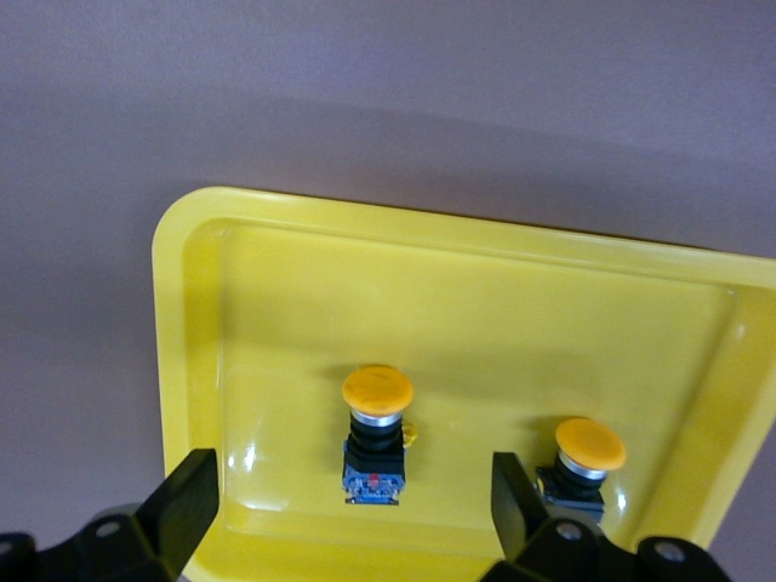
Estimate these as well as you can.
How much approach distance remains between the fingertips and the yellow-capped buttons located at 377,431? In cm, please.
It's 9 cm.

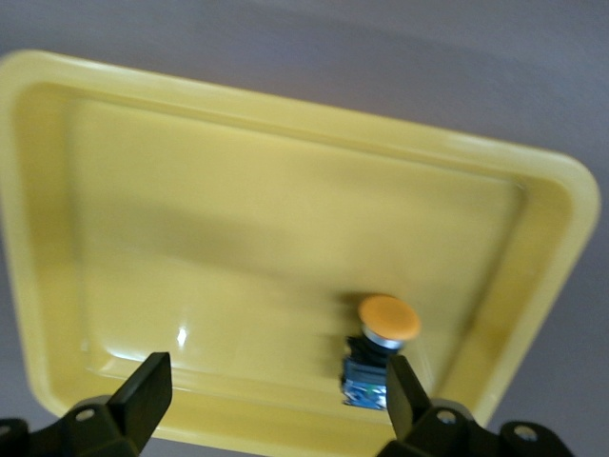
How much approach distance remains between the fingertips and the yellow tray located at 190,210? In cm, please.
It's 8 cm.

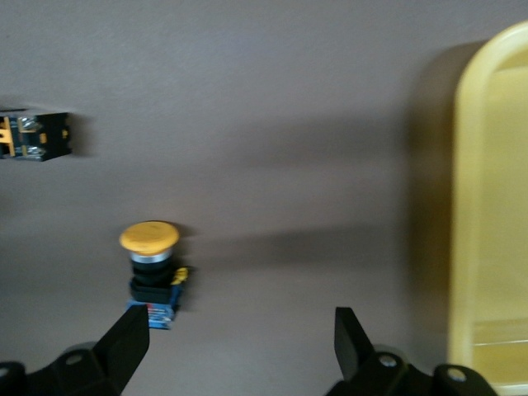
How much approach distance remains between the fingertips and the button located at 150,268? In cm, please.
It's 6 cm.

